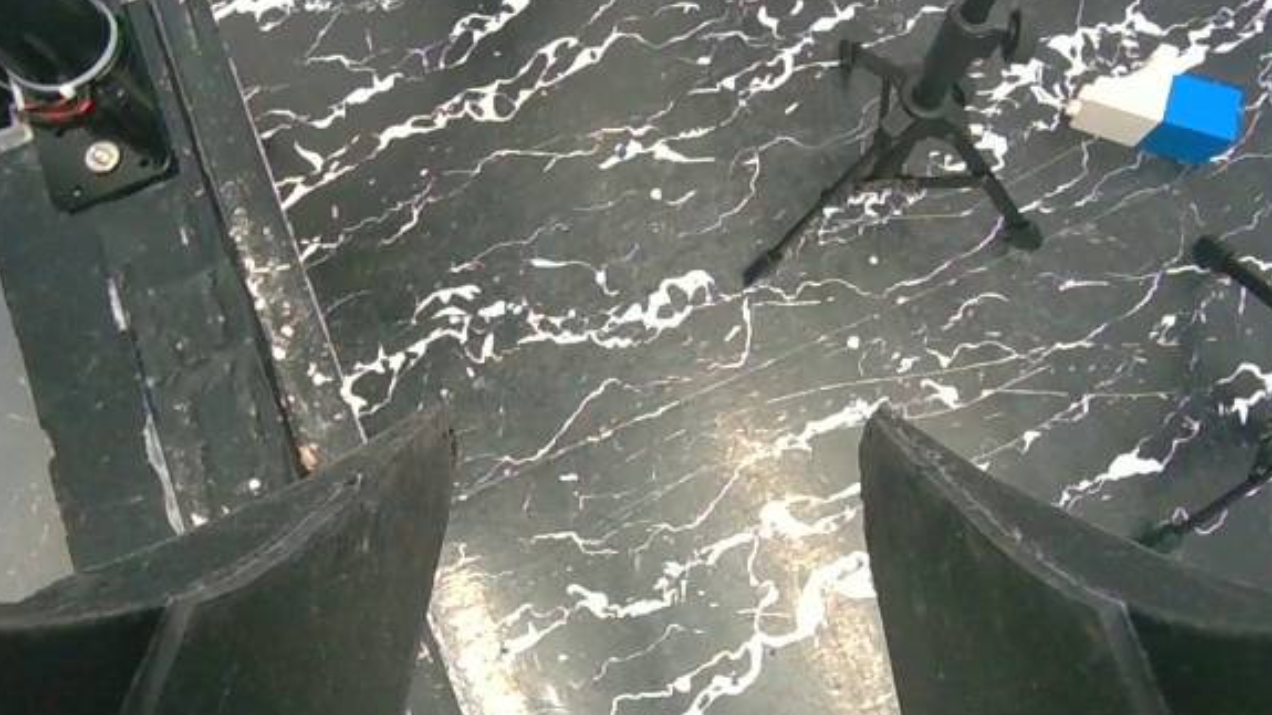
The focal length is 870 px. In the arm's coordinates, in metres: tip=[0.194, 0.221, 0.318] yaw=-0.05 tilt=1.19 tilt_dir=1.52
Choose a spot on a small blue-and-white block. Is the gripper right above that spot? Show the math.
Small blue-and-white block: at (1175, 116)
Spot straight below the gripper: (659, 549)
Gap right in the picture ≈ 0.280 m
Gap up in the picture ≈ 0.224 m
Picture right, in the arm's axes = (cos(yaw), sin(yaw)) = (cos(-0.05), sin(-0.05)) = (0.999, -0.050)
Picture up, in the arm's axes = (-sin(yaw), cos(yaw)) = (0.050, 0.999)
Move = gap right × picture right + gap up × picture up = 0.280 × (0.999, -0.050) + 0.224 × (0.050, 0.999) = (0.291, 0.210) m
Target = tip + move = (0.194, 0.221) + (0.291, 0.210) = (0.485, 0.431) m
Distance to move = √(0.291² + 0.210²) = 0.359 m
Lined up (within 0.02 m)? 0.359 ≥ 0.02, so no
